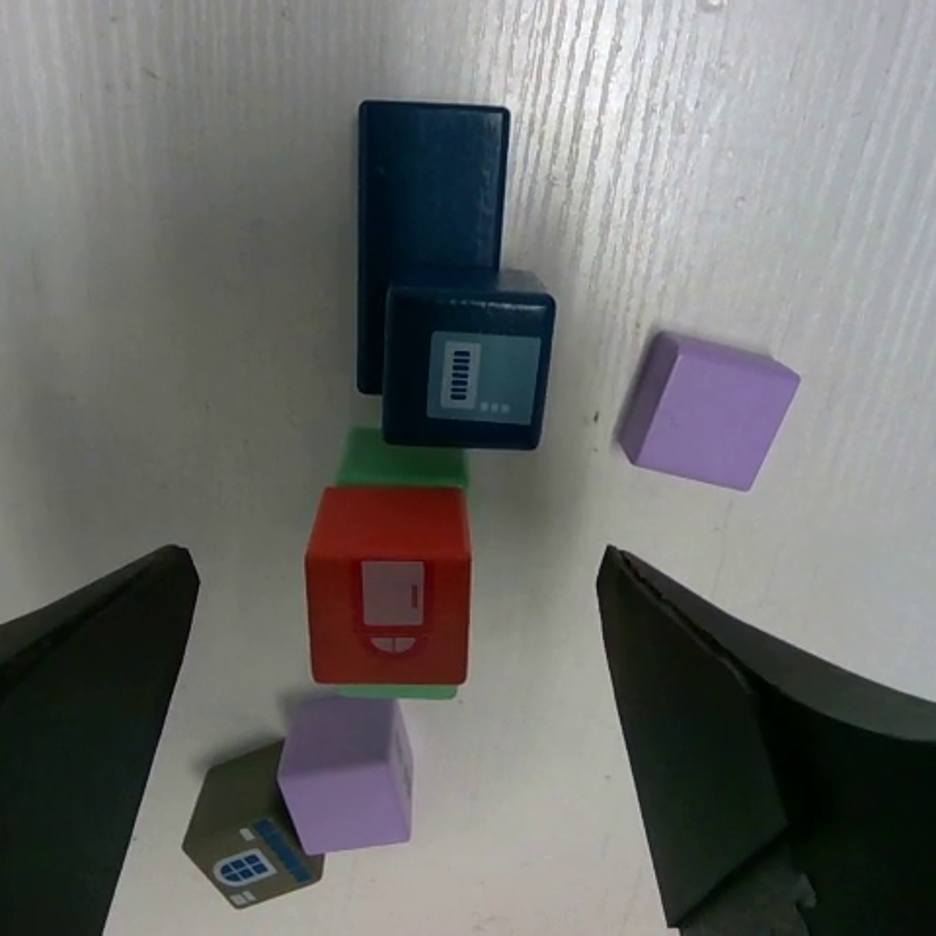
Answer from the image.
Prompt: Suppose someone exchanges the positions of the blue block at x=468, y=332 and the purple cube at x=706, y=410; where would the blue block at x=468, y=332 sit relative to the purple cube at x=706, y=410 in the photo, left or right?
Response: right

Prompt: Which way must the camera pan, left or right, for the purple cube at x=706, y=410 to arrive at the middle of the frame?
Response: right

